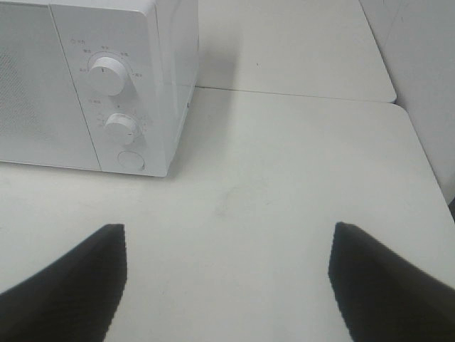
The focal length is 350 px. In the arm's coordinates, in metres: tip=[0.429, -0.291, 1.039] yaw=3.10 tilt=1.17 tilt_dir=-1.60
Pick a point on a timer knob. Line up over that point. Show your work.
Timer knob: at (108, 75)
Going straight down, the gripper lands: below the image
Offset right in the image ≈ -0.118 m
Offset up in the image ≈ 0.253 m
Image right, in the arm's axes = (cos(yaw), sin(yaw)) = (cos(3.10), sin(3.10)) = (-0.999, 0.042)
Image up, in the arm's axes = (-sin(yaw), cos(yaw)) = (-0.042, -0.999)
Move = offset right · image right + offset up · image up = -0.118 · (-0.999, 0.042) + 0.253 · (-0.042, -0.999) = (0.107, -0.258) m
Target = tip + move = (0.429, -0.291) + (0.107, -0.258) = (0.536, -0.549) m
Length of the move = √(0.107² + (-0.258)²) = 0.279 m
Lined up to begin with (within 0.02 m)? 0.279 ≥ 0.02, so no
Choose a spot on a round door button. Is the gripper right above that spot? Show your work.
Round door button: at (131, 160)
Going straight down, the gripper lands: below the image
Offset right in the image ≈ -0.124 m
Offset up in the image ≈ 0.269 m
Image right, in the arm's axes = (cos(yaw), sin(yaw)) = (cos(3.10), sin(3.10)) = (-0.999, 0.042)
Image up, in the arm's axes = (-sin(yaw), cos(yaw)) = (-0.042, -0.999)
Move = offset right · image right + offset up · image up = -0.124 · (-0.999, 0.042) + 0.269 · (-0.042, -0.999) = (0.113, -0.274) m
Target = tip + move = (0.429, -0.291) + (0.113, -0.274) = (0.542, -0.565) m
Length of the move = √(0.113² + (-0.274)²) = 0.296 m
Lined up (within 0.02 m)? 0.296 ≥ 0.02, so no
